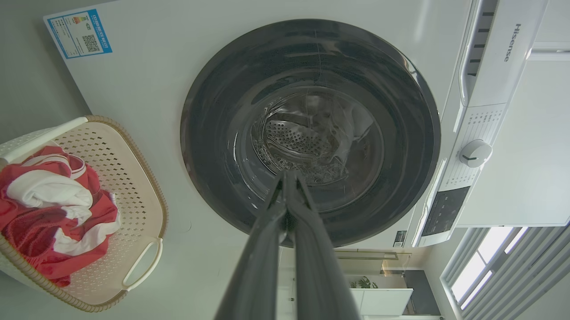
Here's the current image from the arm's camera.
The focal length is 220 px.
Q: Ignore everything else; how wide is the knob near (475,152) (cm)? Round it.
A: About 5cm.
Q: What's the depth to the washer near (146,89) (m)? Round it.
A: About 0.38m.
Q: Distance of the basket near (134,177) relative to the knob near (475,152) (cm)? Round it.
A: About 66cm.
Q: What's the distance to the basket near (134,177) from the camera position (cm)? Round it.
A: About 43cm.
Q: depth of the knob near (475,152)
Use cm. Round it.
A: About 39cm.
